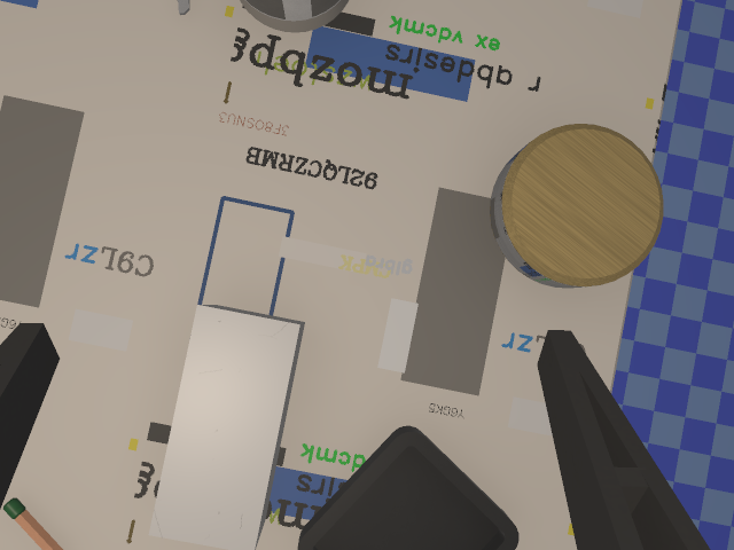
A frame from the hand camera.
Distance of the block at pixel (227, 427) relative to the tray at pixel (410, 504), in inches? 4 inches
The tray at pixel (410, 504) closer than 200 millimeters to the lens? no
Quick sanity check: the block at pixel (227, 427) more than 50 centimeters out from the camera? no
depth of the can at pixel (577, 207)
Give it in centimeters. 33 centimeters
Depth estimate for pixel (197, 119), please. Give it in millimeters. 356 millimeters
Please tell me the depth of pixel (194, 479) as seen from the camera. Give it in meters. 0.30 meters
